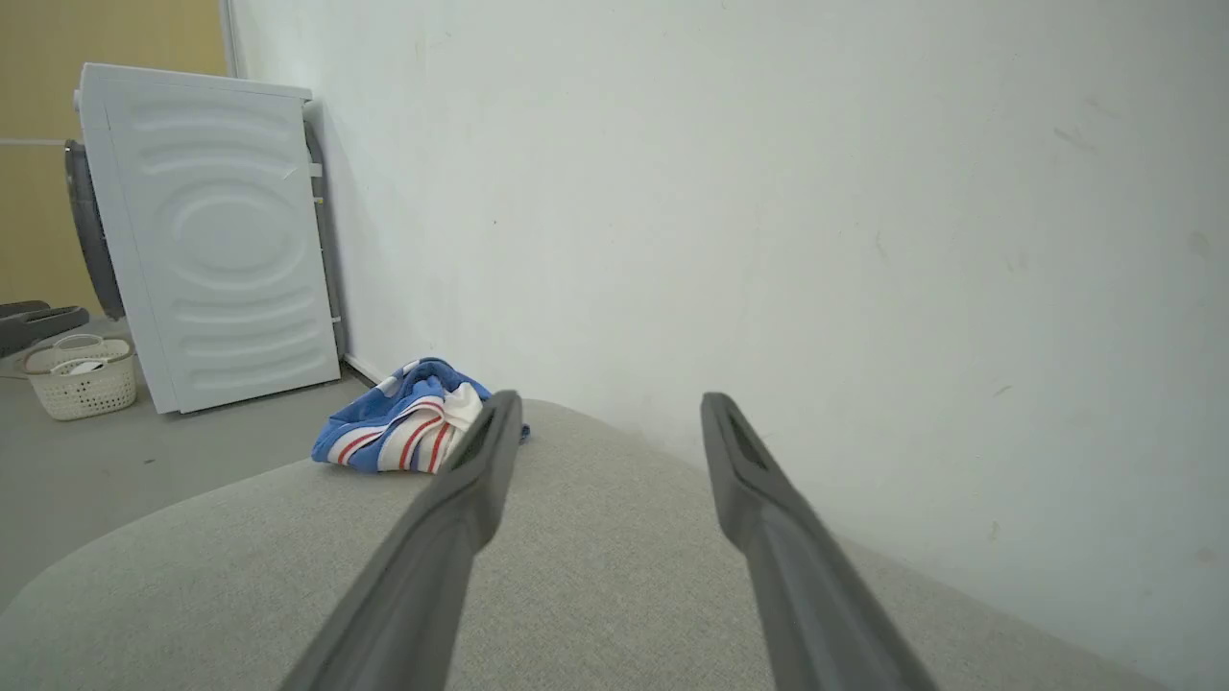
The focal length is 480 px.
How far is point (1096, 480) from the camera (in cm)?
35.2
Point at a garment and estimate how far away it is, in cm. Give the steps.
Position in the image: (404, 421)
Endpoints: (363, 471), (444, 361)
Apparent size = sqrt((444 - 363)^2 + (471 - 361)^2) = 137 px
True size: about 13.4 cm
Depth = focal length * true size / apparent size = 480 * 13.4 / 137 = 46.9 cm
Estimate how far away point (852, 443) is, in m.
0.489
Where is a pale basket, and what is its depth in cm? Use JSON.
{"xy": [83, 379], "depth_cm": 134.2}
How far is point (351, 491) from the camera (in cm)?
41.2
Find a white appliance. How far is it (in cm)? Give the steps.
Position in the image: (221, 241)
Endpoints: (190, 74), (229, 403)
Apparent size = sqrt((229 - 190)^2 + (403 - 74)^2) = 331 px
True size: about 91.2 cm
Depth = focal length * true size / apparent size = 480 * 91.2 / 331 = 132.3 cm
